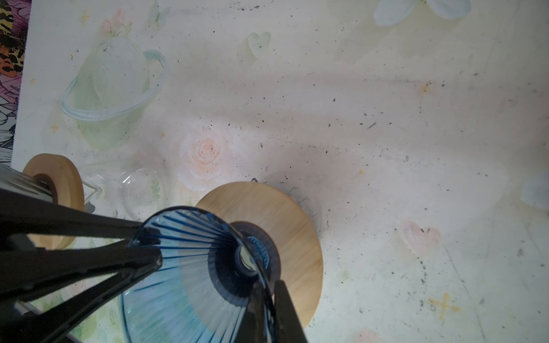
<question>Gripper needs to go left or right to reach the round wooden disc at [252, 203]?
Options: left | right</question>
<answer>left</answer>
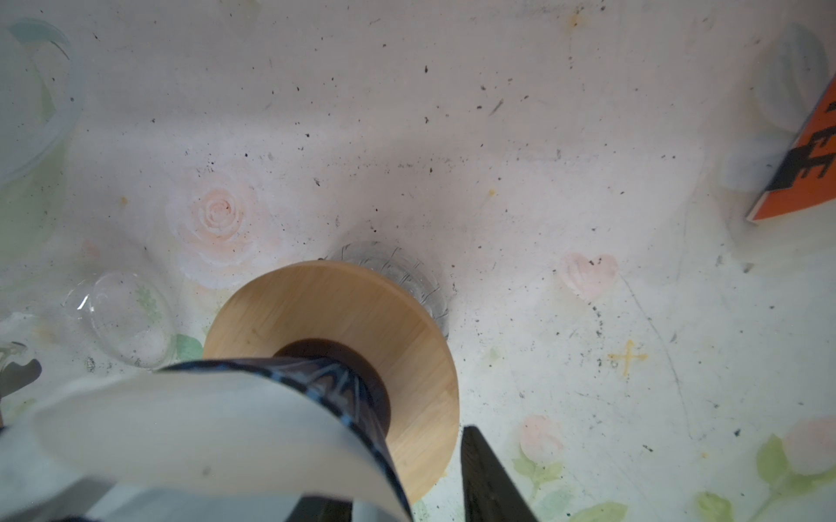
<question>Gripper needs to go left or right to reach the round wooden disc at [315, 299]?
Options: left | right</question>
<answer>left</answer>
